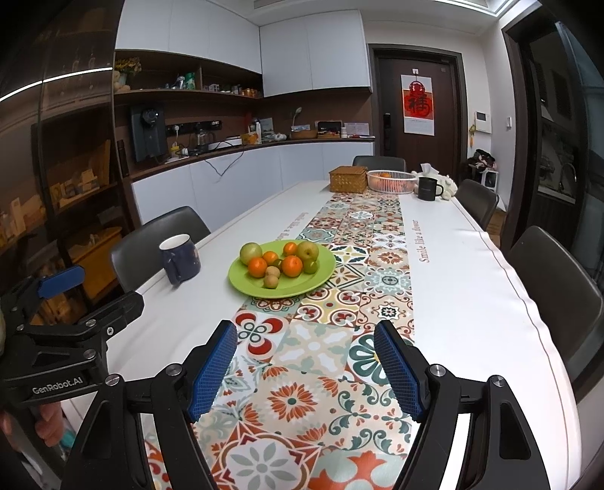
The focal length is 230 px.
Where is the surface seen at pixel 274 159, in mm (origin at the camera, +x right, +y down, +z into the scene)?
(-286, -925, 2002)

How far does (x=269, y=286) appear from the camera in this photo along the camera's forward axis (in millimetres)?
418

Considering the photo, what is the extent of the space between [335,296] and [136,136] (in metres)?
1.509

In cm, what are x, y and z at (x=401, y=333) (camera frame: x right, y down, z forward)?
(14.1, 10.9, 31.1)

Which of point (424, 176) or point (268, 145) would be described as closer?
point (424, 176)

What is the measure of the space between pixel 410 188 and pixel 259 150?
127.2 centimetres

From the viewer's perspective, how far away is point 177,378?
0.068 meters

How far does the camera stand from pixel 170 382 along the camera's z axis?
6.6cm

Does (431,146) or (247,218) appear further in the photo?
(431,146)

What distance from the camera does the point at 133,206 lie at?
2.831 feet

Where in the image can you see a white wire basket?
[390, 181]

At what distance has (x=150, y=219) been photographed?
3.090ft

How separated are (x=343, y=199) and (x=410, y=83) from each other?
1.971m

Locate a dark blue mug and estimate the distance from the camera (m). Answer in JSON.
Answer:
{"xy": [180, 259], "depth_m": 0.450}

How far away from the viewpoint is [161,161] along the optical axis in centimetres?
127.9

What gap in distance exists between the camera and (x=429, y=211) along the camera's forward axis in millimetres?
769

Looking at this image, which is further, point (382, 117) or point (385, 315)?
point (382, 117)

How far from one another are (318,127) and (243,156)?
94.5 cm

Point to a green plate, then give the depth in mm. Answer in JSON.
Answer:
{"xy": [320, 277], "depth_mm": 429}

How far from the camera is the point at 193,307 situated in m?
0.397
